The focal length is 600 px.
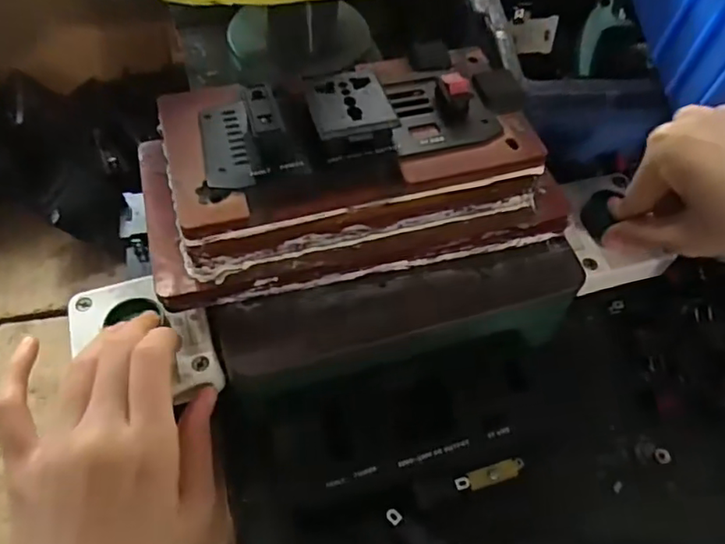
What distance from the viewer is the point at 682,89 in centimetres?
32.9

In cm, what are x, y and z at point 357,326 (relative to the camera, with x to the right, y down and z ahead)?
(-0.3, 2.7, 29.5)

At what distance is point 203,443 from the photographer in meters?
0.273

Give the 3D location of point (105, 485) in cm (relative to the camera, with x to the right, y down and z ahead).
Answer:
(-9.7, 8.0, 22.4)

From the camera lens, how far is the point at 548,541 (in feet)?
0.991

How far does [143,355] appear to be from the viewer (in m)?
0.244

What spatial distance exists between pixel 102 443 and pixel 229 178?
12.3cm

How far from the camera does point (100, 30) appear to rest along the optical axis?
0.394 m

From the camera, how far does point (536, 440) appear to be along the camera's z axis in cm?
31.7

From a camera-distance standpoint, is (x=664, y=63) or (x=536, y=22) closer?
(x=664, y=63)

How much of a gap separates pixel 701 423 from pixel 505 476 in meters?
0.125

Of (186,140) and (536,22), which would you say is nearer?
(186,140)

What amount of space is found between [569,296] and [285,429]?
0.168m

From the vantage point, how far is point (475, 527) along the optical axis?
287mm

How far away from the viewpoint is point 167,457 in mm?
238

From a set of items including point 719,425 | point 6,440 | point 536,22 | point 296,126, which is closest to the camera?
point 6,440

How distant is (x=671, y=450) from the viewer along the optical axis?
1.090 feet

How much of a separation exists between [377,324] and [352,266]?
3.1 centimetres

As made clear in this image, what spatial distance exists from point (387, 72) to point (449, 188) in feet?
0.267

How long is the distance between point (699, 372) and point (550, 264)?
0.118 metres

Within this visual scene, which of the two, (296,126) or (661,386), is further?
(661,386)

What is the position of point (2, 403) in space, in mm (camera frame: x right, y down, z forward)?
(-145, 53, 241)

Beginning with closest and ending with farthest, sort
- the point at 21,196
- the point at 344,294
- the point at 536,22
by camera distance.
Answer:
1. the point at 344,294
2. the point at 21,196
3. the point at 536,22
